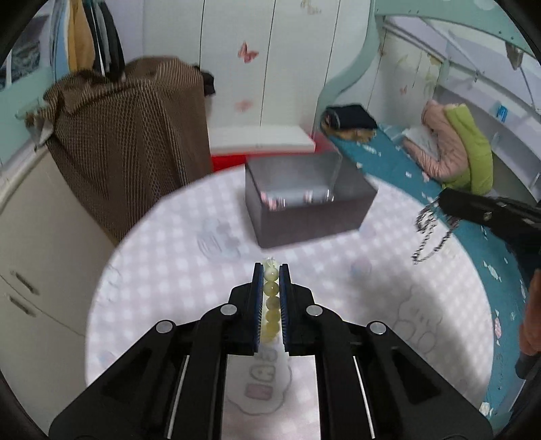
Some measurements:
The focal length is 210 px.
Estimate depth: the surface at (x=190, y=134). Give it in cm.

66.7 cm

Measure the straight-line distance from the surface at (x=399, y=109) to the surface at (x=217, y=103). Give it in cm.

141.6 cm

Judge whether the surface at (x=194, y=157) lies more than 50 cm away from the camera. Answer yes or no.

yes

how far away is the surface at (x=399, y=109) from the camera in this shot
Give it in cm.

130.1 cm

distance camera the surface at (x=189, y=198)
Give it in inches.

11.4 in

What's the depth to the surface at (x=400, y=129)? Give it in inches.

50.5 in

